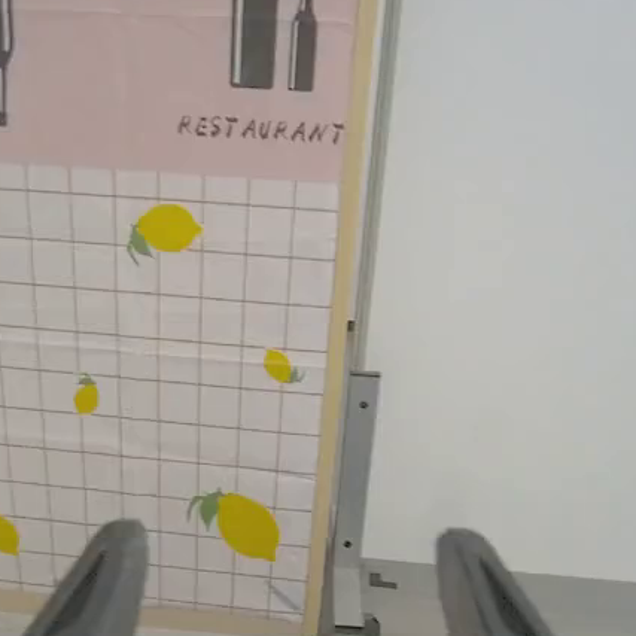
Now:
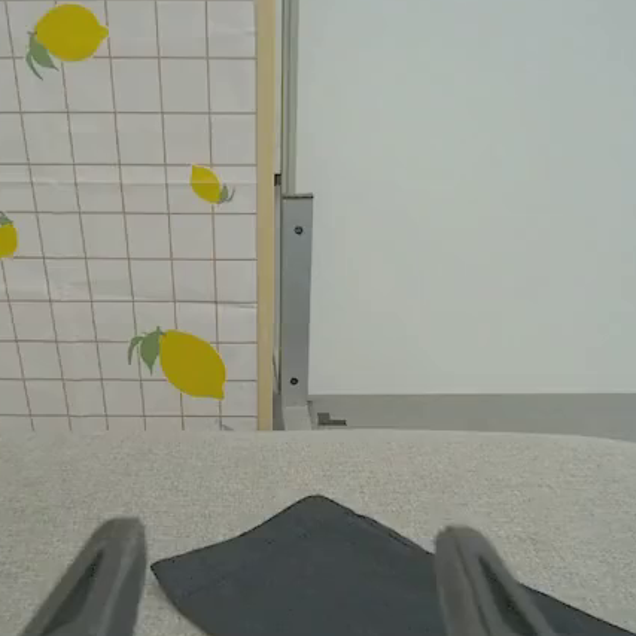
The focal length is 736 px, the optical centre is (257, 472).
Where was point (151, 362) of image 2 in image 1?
[208, 520]
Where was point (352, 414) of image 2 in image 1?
[404, 577]
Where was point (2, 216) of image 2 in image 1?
[86, 378]
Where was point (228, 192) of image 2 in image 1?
[298, 374]
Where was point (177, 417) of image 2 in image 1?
[228, 577]
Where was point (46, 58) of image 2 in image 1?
[145, 247]
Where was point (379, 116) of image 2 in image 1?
[449, 308]
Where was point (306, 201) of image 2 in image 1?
[373, 379]
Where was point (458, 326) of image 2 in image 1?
[516, 507]
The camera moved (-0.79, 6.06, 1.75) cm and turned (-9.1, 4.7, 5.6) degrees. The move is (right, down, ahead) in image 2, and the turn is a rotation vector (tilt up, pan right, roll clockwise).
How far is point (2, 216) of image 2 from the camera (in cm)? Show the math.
In image 1: (86, 378)
Lens distortion: small
Without the rotation = (86, 378) rotated by (9.1, -4.7, -5.6) degrees = (-1, 274)
Parallax in y = 274 − 216 = 58 px
Pixels from centre = 274 − 472 = -198 px
Depth = (focal length × move down − pixels from centre × move ahead) / parallax = (736 × 6.06 − (-198) × 1.75) / 58 = (4460.16 − (-346.5)) / 58 = 4806.66 / 58 = 82.9 cm
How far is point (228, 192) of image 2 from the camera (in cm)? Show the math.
In image 1: (298, 374)
Lens distortion: small
Without the rotation = (298, 374) rotated by (9.1, -4.7, -5.6) degrees = (222, 251)
Parallax in y = 251 − 192 = 59 px
Pixels from centre = 251 − 472 = -221 px
Depth = (focal length × move down − pixels from centre × move ahead) / parallax = (736 × 6.06 − (-221) × 1.75) / 59 = (4460.16 − (-386.75)) / 59 = 4846.91 / 59 = 82.2 cm
